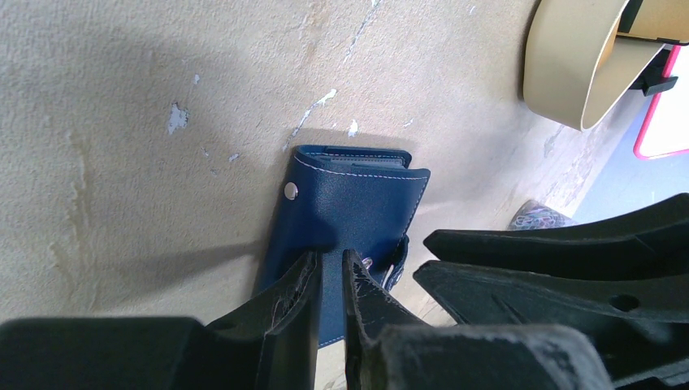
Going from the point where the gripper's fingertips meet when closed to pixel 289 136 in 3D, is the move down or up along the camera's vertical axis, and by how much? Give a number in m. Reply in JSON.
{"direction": "up", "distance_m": 0.048}

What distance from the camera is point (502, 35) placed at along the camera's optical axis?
18.8cm

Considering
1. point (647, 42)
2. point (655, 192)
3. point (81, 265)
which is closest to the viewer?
point (81, 265)

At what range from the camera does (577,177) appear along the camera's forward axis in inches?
19.61

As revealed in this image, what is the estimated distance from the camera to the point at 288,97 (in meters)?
0.12

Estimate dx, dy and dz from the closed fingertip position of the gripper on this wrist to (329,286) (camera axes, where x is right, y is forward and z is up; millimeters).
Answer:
(-2, 15, -16)

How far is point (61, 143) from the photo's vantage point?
0.08 metres

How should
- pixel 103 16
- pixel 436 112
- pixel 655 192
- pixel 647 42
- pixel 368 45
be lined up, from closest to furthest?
pixel 103 16, pixel 368 45, pixel 436 112, pixel 647 42, pixel 655 192

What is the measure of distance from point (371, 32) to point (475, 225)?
0.23 meters

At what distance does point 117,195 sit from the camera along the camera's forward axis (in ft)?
0.32

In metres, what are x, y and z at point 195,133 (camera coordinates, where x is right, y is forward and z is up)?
(-0.047, 0.105, 0.020)

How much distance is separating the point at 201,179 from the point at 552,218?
0.36 m

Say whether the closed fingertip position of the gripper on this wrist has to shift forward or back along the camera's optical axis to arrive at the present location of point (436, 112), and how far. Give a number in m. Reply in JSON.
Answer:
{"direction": "forward", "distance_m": 0.035}

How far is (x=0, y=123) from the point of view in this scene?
0.08 metres

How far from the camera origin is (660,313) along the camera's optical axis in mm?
120

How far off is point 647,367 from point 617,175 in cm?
60.2

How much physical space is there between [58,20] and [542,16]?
21.3 centimetres

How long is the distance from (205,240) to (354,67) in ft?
0.28

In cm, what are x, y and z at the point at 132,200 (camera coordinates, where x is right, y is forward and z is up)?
(-6.4, 10.2, -0.1)

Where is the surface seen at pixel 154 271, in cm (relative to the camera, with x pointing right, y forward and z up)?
(-6.7, 11.9, -2.5)

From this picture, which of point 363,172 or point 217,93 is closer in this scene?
point 217,93

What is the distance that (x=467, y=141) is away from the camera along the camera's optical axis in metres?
0.22

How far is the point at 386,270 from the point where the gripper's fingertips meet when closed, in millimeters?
50

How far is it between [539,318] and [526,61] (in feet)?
0.49

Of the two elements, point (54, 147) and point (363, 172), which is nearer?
point (54, 147)

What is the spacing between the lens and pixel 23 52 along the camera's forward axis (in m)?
0.07

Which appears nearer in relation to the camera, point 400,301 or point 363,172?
point 363,172
